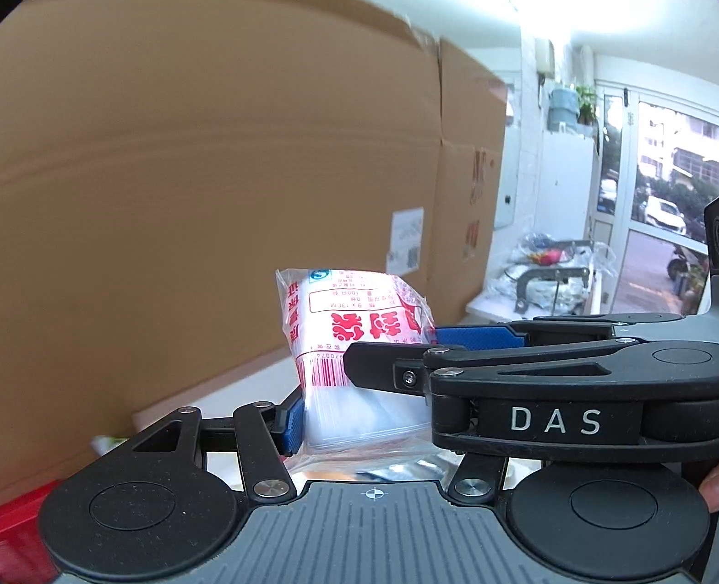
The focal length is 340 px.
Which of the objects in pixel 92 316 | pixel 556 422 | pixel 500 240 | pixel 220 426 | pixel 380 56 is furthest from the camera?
pixel 500 240

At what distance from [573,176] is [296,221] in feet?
3.722

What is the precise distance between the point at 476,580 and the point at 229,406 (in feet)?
1.029

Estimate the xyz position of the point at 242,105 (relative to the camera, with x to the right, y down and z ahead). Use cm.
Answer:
(-9.4, -14.9, 23.3)

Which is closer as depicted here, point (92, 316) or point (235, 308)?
point (92, 316)

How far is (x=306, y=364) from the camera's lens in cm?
14.0

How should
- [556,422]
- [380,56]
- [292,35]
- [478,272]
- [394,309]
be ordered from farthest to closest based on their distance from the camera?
[478,272]
[380,56]
[292,35]
[394,309]
[556,422]

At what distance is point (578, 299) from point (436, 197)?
470 millimetres

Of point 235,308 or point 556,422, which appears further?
point 235,308

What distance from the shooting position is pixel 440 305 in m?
0.619

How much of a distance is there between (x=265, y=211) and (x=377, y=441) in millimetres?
224

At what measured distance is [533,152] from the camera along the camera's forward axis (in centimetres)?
99.3

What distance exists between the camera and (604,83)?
1.494 meters

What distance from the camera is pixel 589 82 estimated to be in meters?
1.491

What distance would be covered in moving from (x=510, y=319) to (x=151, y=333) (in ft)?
2.139

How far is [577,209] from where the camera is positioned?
1.039 metres

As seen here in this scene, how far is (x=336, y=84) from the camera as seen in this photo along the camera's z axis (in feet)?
0.963

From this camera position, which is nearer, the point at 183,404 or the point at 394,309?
the point at 394,309

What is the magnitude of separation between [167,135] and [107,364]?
0.175 m

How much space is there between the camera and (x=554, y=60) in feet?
2.904

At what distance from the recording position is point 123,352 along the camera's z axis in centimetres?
21.6

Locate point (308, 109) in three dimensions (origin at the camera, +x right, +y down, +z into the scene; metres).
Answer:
(-0.048, -0.168, 0.281)

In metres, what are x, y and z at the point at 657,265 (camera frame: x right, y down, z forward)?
(2.087, -0.217, 1.723)
